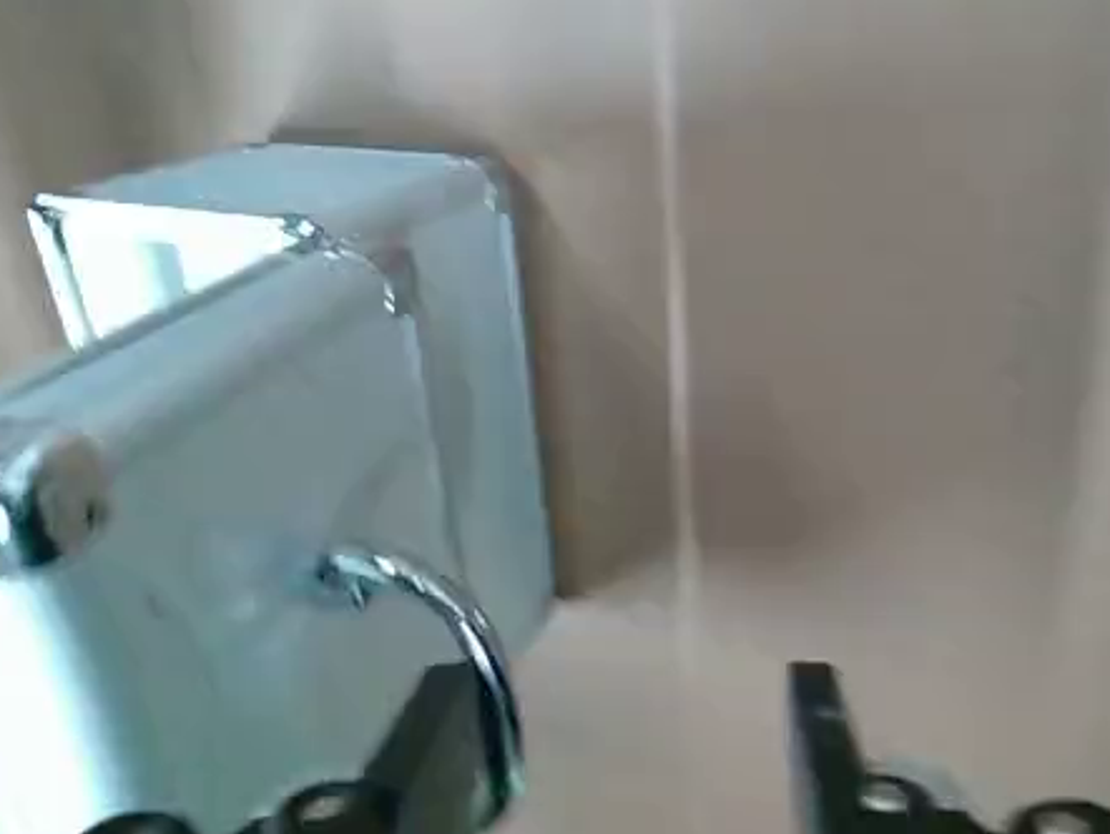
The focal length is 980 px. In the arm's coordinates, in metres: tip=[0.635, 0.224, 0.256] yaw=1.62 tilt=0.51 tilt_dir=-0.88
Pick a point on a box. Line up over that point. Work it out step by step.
Box: at (262, 433)
Spot straight below the gripper: (940, 259)
Error right in the image: about -0.150 m
Error up in the image: about -0.014 m
Image right, in the arm's axes = (cos(yaw), sin(yaw)) = (cos(1.62), sin(1.62)) = (-0.049, 0.999)
Image up, in the arm's axes = (-sin(yaw), cos(yaw)) = (-0.999, -0.049)
Move = error right * image right + error up * image up = -0.150 * (-0.049, 0.999) + (-0.014) * (-0.999, -0.049) = (0.021, -0.149) m
Target = tip + move = (0.635, 0.224) + (0.021, -0.149) = (0.656, 0.075) m
Distance to move = sqrt(0.021^2 + (-0.149)^2) = 0.150 m
Lined up before the move (within 0.02 m)? 0.150 >= 0.02, so no
